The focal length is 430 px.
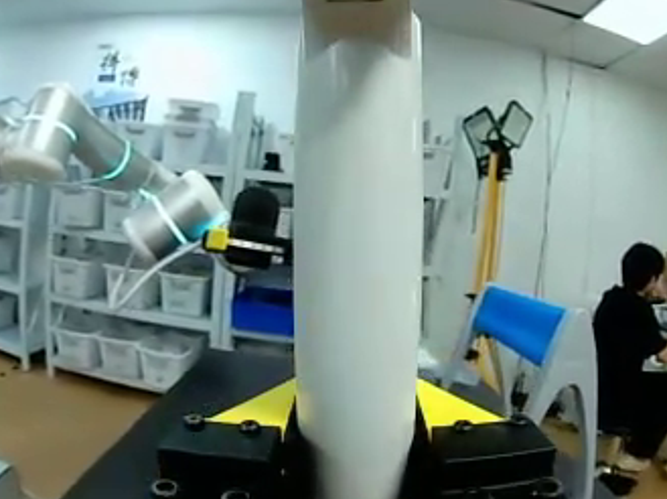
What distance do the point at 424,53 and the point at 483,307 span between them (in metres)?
2.58

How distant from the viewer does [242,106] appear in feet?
7.21

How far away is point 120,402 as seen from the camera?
2130 mm

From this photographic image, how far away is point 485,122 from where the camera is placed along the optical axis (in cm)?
224.3

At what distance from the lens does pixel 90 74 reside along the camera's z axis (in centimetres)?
270.9

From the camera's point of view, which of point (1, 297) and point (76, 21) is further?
point (76, 21)

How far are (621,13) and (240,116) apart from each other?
241.2 centimetres

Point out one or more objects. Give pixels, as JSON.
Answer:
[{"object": "pipette", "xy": [355, 262]}]

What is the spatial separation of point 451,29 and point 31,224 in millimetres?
3194

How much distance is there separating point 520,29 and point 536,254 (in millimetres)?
1601

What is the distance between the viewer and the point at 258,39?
2.72 metres

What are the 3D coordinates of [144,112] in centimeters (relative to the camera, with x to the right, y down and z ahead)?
(-134.4, -94.6, 270.8)

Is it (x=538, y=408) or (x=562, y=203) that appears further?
(x=562, y=203)

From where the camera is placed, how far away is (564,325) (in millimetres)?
381

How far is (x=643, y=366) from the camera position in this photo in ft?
4.98

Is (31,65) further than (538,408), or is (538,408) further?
(31,65)

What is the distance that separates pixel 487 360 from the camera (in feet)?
8.50

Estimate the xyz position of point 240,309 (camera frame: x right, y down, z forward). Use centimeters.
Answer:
(-48.6, 31.2, 218.1)
